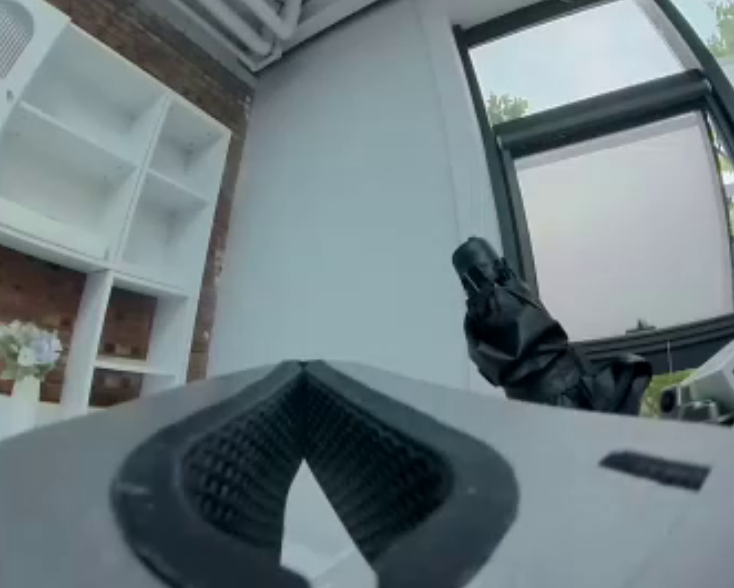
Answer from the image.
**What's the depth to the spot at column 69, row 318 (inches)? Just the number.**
34.0

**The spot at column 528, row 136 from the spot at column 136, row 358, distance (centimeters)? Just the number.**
169.1

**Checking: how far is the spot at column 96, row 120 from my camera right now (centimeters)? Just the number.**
81.0

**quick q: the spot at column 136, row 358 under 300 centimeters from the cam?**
Yes.

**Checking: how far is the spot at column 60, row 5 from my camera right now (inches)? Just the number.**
24.6

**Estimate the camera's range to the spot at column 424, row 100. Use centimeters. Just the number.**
113.1

